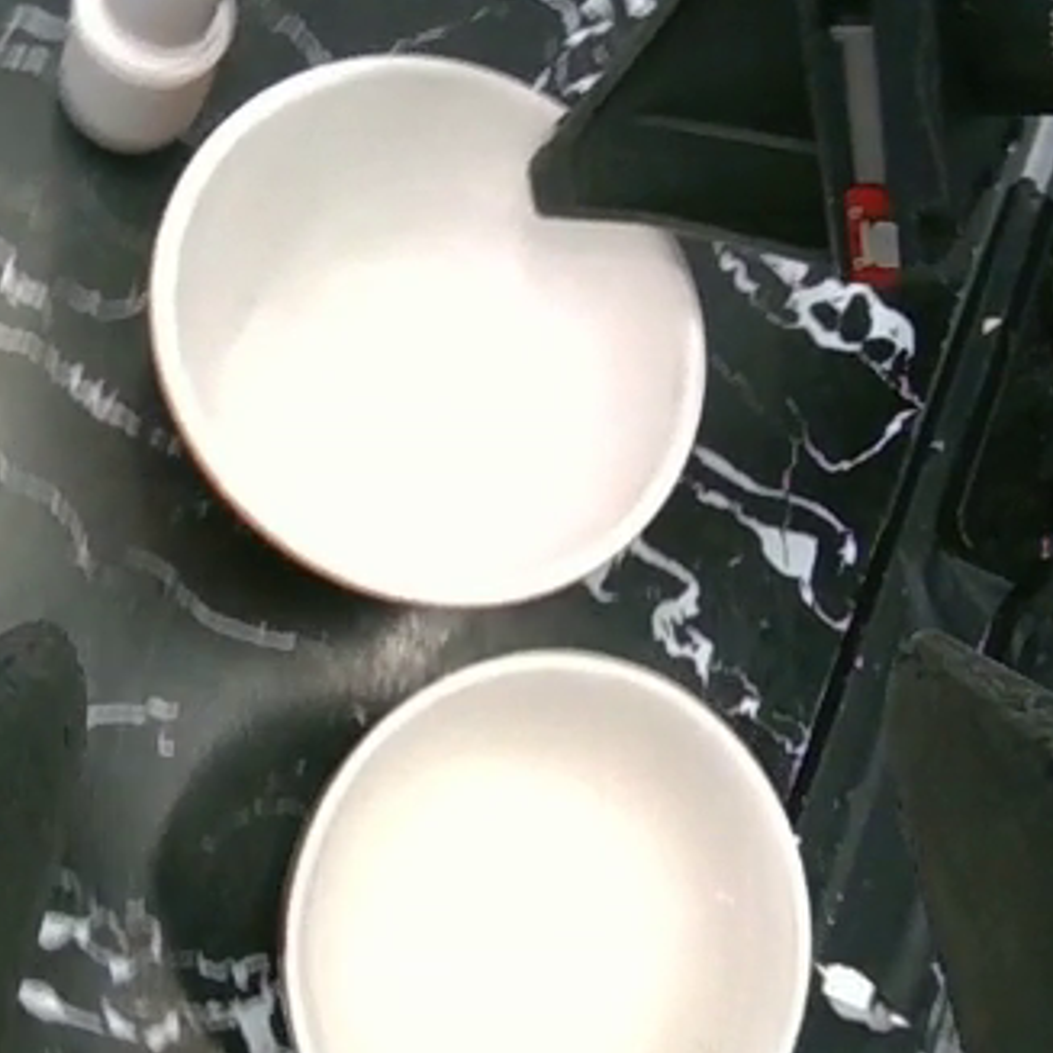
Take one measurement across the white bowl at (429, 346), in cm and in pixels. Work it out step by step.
Physical span ≈ 11.8 cm
Edge pixels: (231, 115), (611, 558)
Apparent span = √((611 - 231)² + (558 - 115)²) = 584 px
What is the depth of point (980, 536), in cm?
41.4
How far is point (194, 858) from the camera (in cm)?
31.4
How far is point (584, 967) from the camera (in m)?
0.33
